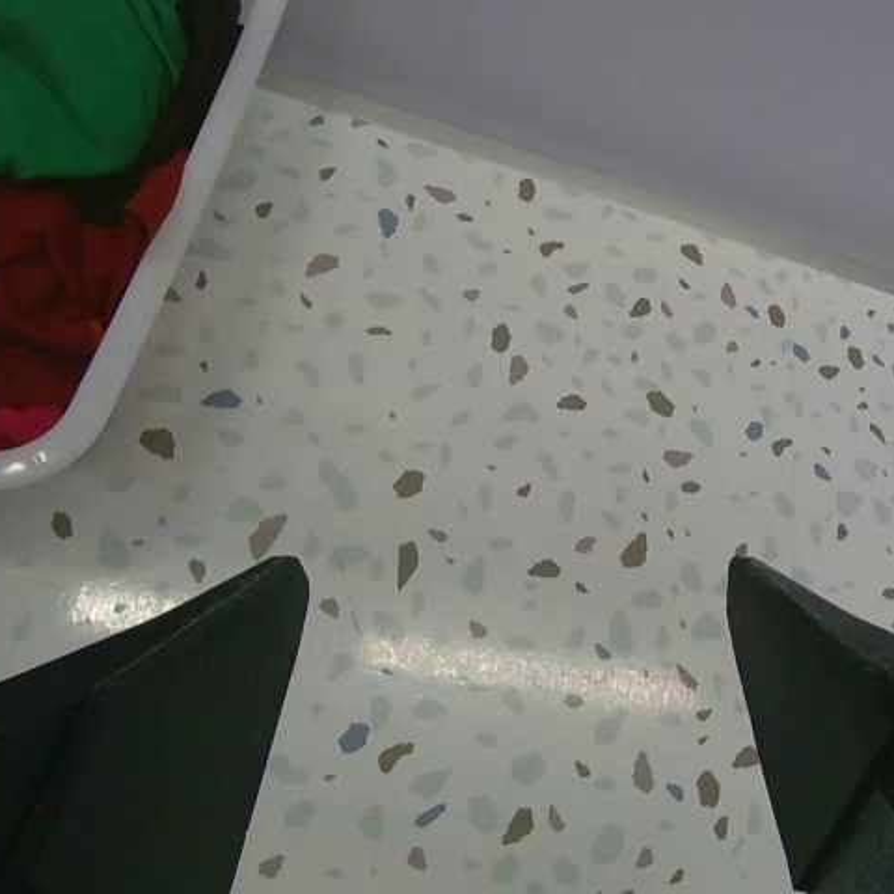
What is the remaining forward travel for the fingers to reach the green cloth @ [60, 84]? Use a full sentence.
Moving straight along its axis, the tool tip reaches the level of the green cloth @ [60, 84] after 22.9 centimeters.
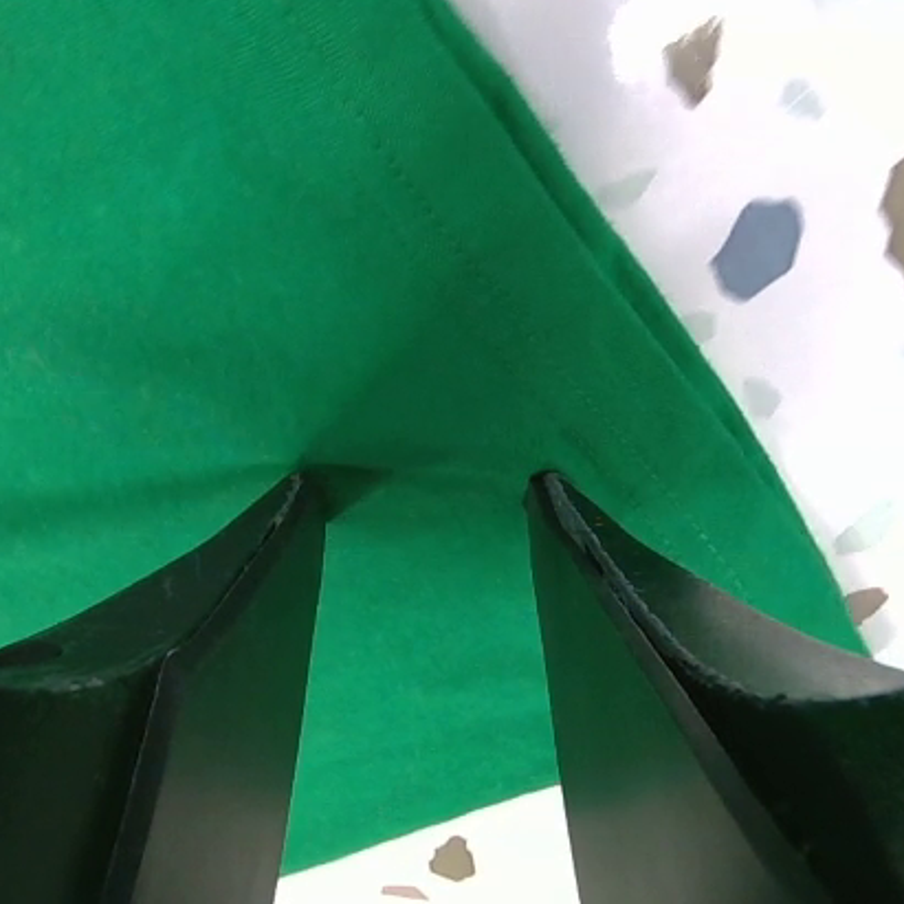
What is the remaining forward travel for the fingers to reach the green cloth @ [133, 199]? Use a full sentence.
Moving straight along its axis, the tool tip reaches the level of the green cloth @ [133, 199] after 1.7 centimeters.
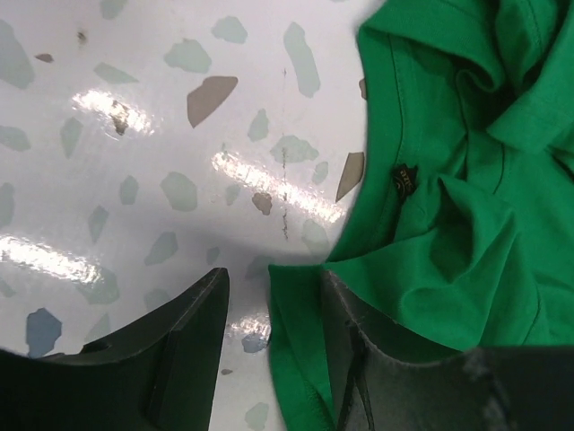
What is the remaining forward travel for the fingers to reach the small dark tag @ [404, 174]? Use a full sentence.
Moving straight along its axis, the tool tip reaches the level of the small dark tag @ [404, 174] after 4.9 centimeters.
